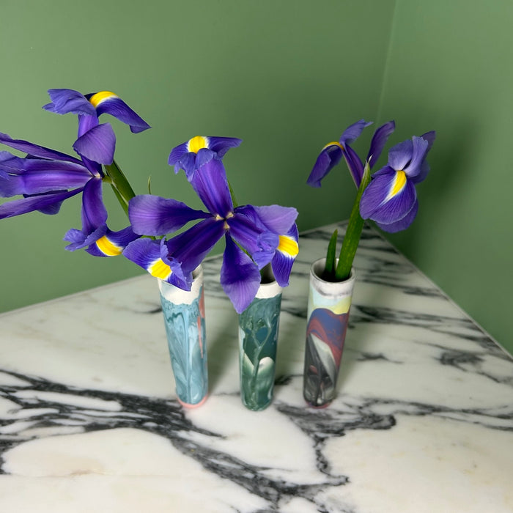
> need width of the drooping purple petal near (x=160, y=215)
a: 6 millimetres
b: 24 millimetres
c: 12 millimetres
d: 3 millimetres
b
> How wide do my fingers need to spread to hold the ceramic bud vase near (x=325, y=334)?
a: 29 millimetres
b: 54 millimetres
a
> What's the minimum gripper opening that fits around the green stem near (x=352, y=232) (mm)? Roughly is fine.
10 millimetres
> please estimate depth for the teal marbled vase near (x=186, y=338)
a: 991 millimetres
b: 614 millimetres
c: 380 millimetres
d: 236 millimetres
b
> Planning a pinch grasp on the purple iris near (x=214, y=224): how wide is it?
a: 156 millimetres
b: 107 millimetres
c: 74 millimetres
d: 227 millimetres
b
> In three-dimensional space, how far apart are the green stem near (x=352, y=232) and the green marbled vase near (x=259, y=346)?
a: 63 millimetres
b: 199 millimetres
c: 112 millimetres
c
